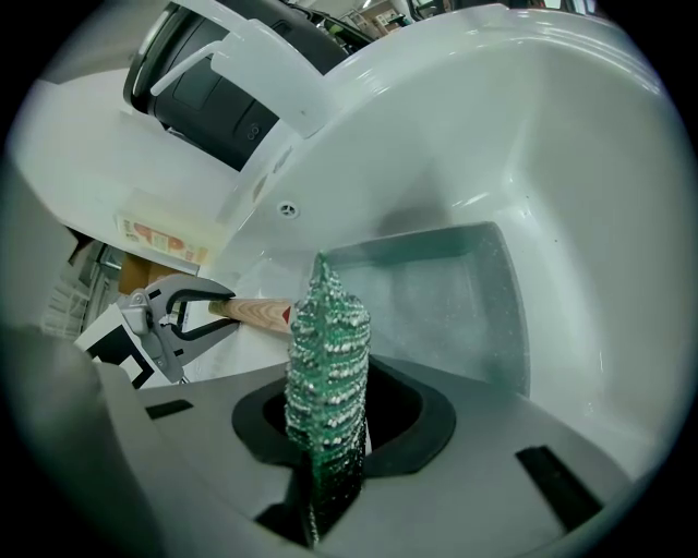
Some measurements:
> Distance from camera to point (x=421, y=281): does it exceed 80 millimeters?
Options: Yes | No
Yes
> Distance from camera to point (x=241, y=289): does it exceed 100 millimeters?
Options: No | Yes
Yes
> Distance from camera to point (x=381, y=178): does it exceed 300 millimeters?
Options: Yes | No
No
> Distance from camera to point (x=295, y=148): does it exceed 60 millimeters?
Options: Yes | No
Yes
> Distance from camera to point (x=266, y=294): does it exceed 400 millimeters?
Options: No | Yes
No
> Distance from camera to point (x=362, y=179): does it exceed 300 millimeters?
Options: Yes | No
No
